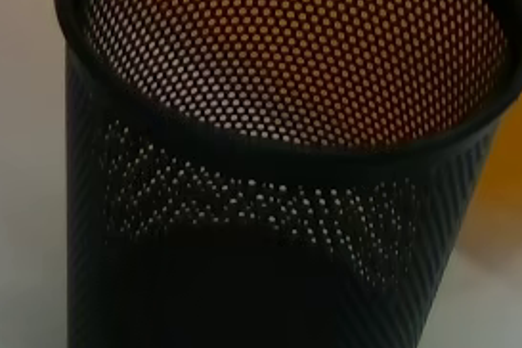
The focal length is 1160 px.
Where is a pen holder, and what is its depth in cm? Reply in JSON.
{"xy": [301, 60], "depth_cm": 25.4}
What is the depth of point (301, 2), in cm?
24.6
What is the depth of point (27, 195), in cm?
31.5
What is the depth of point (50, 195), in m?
0.316
